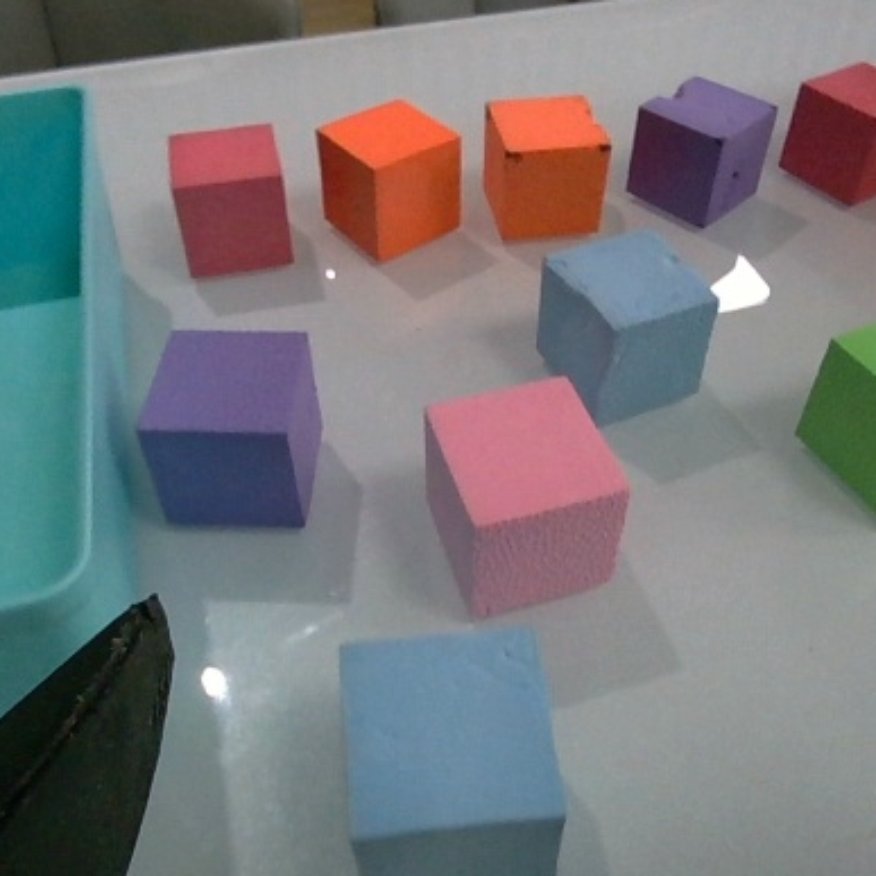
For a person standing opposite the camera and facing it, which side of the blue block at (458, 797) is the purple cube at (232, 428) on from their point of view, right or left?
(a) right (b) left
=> a
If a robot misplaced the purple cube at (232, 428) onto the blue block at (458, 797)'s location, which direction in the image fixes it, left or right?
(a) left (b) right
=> a
